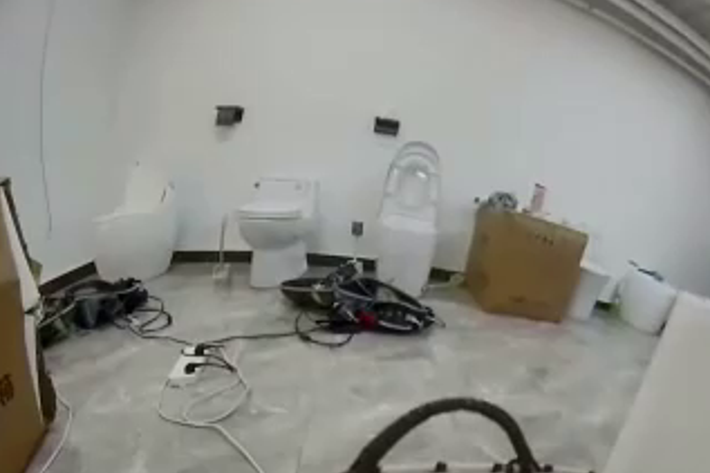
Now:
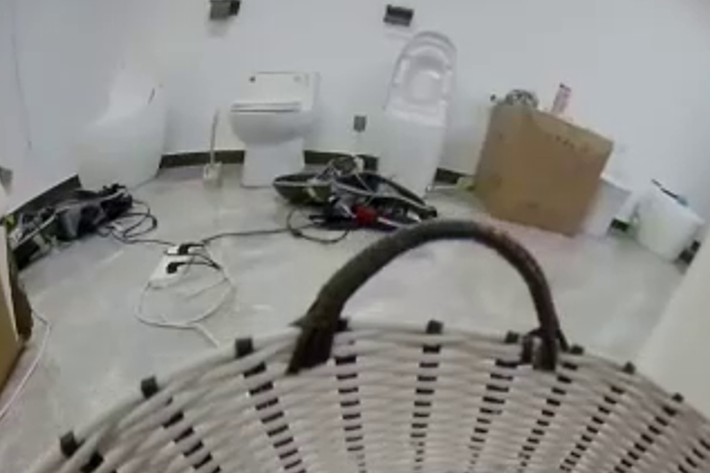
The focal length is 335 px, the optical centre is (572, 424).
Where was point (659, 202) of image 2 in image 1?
[637, 281]
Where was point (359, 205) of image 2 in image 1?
[361, 310]
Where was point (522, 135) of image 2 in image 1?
[505, 236]
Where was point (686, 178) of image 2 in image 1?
[659, 252]
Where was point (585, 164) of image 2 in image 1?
[564, 257]
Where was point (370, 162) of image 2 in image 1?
[369, 265]
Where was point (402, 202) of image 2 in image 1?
[400, 306]
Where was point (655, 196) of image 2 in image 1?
[632, 276]
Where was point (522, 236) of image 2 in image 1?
[513, 328]
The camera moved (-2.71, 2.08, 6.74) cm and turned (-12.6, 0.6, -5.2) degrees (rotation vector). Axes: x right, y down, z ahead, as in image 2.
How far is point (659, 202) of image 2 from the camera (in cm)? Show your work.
In image 1: (637, 281)
Lens distortion: too large to triangulate
Estimated depth ≈ 257.1 cm
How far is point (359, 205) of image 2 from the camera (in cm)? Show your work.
In image 1: (361, 310)
Lens distortion: too large to triangulate
Estimated depth ≈ 103.5 cm
